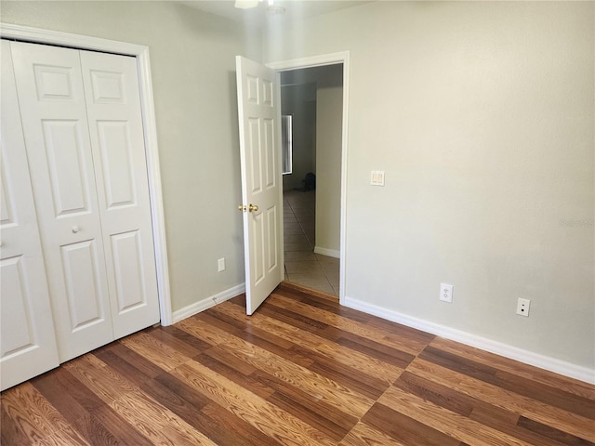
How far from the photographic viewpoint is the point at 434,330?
2.69 m

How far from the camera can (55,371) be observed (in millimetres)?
2260

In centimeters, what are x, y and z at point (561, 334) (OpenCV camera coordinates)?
(159, 67, 221)

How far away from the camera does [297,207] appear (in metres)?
7.43

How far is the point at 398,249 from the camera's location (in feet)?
9.08

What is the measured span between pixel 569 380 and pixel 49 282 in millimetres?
3149

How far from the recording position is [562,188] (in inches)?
81.1

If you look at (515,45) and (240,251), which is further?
(240,251)

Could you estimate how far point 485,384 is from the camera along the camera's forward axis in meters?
2.15

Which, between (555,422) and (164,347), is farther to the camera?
(164,347)

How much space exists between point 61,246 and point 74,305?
394 mm

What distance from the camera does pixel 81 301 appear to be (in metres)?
2.36

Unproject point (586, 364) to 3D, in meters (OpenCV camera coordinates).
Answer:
(1.69, 0.83, 2.15)

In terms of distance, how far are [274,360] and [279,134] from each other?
1.97 meters

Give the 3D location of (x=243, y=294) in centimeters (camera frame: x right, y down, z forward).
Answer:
(-51, 66, 342)

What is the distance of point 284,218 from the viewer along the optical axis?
21.2ft

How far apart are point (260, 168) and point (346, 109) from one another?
32.2 inches

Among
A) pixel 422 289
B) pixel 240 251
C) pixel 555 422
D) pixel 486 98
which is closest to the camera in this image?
pixel 555 422

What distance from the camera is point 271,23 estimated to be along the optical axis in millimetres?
3055

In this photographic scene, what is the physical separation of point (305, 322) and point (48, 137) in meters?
2.10

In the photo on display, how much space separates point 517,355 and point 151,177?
8.92ft

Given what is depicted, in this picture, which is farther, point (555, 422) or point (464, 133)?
point (464, 133)

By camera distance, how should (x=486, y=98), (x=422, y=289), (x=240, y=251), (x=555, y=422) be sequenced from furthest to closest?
1. (x=240, y=251)
2. (x=422, y=289)
3. (x=486, y=98)
4. (x=555, y=422)
